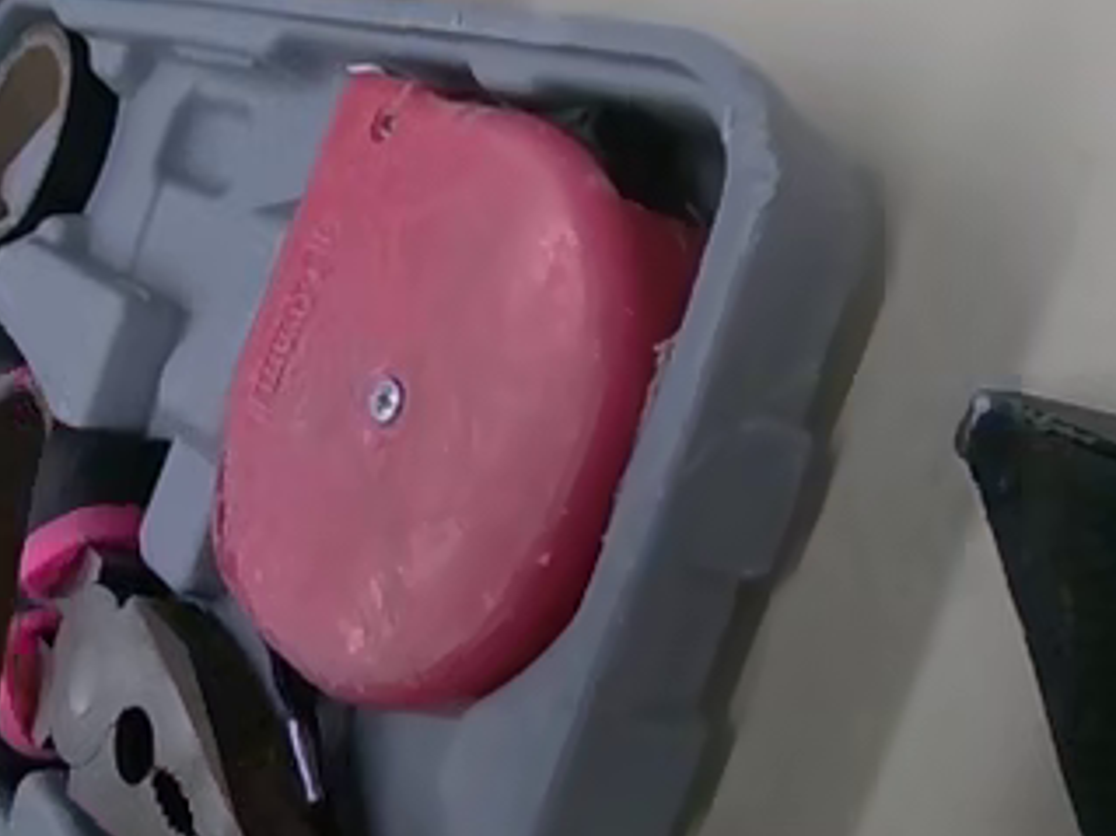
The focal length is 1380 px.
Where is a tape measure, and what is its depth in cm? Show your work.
Position in the image: (428, 404)
Edge pixels: (333, 698), (538, 114)
Apparent size = √((538 - 333)² + (698 - 114)²) = 619 px
Actual size ≈ 5.7 cm
Depth = focal length × actual size / apparent size = 1380 × 5.7 / 619 = 12.7 cm
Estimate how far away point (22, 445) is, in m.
0.096
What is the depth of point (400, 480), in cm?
12.9
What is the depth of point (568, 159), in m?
0.120
